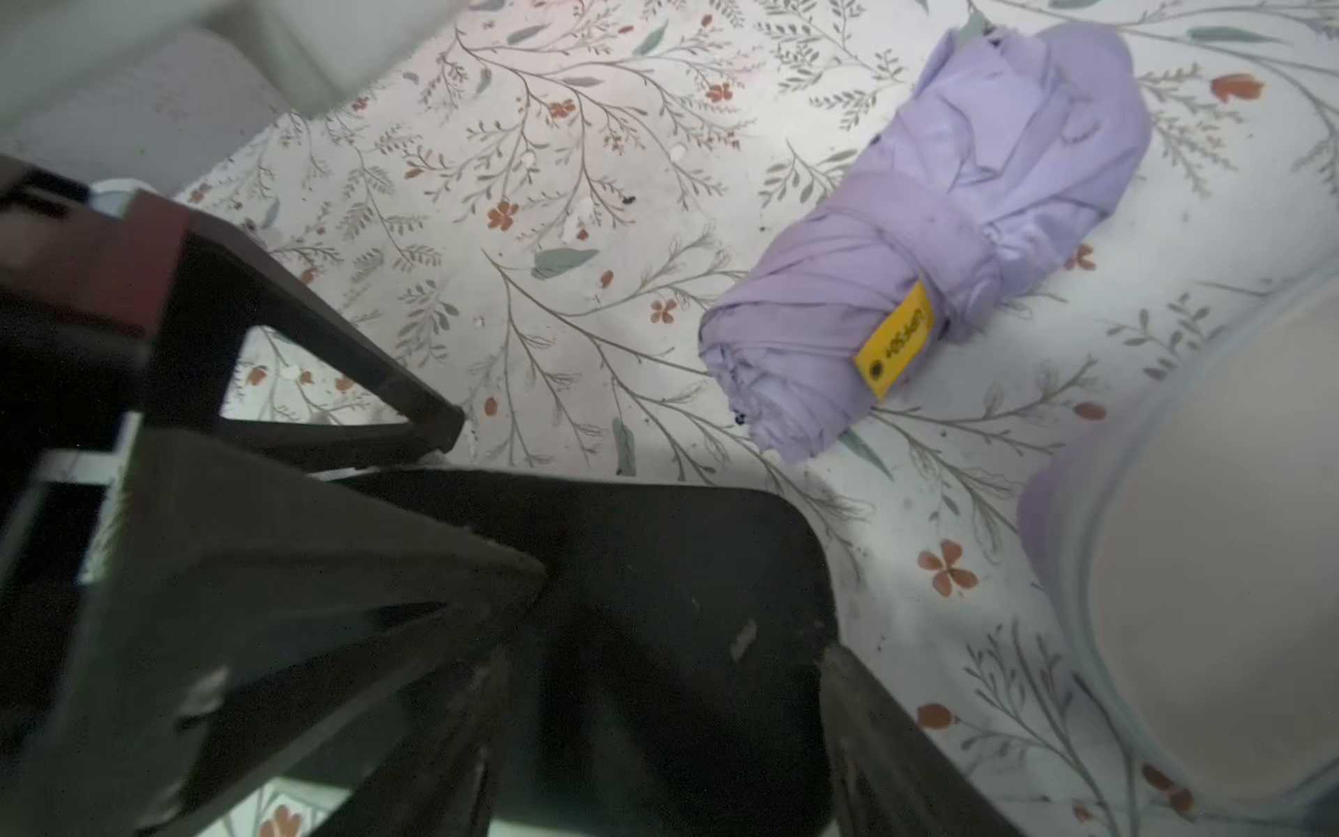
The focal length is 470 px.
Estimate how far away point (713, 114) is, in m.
0.238
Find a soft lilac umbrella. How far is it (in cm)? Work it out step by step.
Position in the image: (973, 196)
Endpoints: (852, 165), (1006, 297)
Span in pixels = sqrt((1006 - 852)**2 + (297 - 165)**2) = 203 px
Actual span ~ 6.0 cm
Depth = focal length * actual span / span in pixels = 470 * 6.0 / 203 = 13.9 cm
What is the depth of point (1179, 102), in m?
0.181
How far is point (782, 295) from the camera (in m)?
0.131
